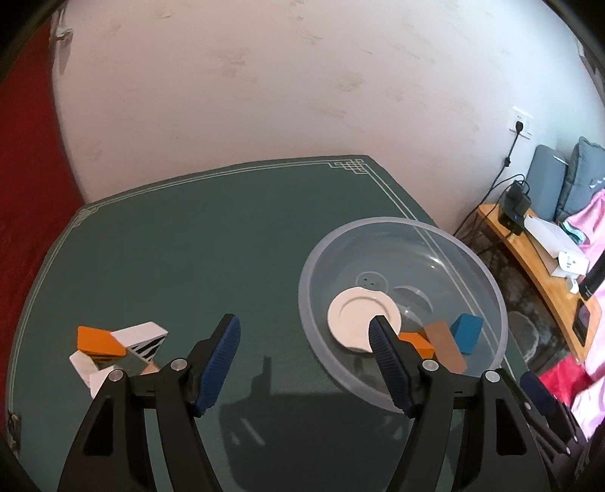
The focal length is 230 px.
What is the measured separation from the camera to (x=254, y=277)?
0.251 meters

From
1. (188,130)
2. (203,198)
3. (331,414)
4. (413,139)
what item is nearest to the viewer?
(331,414)

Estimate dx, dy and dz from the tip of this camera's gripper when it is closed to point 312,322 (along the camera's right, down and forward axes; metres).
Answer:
(0.008, 0.017, 0.047)

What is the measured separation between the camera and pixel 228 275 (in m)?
0.253

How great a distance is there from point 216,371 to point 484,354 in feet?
0.818

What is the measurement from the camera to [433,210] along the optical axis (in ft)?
2.089

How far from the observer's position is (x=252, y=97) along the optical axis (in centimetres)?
38.4

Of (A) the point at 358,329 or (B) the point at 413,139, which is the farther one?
(B) the point at 413,139

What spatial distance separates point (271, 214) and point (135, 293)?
218mm

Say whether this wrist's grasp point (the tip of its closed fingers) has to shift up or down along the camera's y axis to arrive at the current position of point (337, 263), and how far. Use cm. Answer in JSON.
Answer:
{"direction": "up", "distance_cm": 2.7}

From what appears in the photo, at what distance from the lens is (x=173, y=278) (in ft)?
0.814

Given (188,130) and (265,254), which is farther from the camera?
(188,130)

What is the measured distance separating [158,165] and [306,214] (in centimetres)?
39.2

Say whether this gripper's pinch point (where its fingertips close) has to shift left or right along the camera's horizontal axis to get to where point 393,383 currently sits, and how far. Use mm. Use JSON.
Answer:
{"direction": "right", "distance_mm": 35}

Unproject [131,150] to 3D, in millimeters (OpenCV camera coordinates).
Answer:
(-405, -249, 396)

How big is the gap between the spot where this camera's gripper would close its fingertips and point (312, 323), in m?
0.050

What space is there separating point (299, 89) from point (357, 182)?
0.760 ft

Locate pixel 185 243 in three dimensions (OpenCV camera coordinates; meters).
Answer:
(-0.160, -0.017, 0.291)

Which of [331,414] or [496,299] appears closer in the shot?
[331,414]

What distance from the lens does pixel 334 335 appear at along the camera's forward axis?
0.583 feet

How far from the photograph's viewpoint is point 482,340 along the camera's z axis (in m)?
0.184

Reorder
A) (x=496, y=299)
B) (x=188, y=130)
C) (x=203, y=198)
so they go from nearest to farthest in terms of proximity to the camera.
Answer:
(x=496, y=299) → (x=203, y=198) → (x=188, y=130)

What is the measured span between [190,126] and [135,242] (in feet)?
0.907

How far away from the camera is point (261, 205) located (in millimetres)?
347

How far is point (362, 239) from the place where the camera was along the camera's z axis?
0.262 metres

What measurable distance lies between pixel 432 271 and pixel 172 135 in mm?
548

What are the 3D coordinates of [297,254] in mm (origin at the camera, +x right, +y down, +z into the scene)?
(-6, -3, 276)
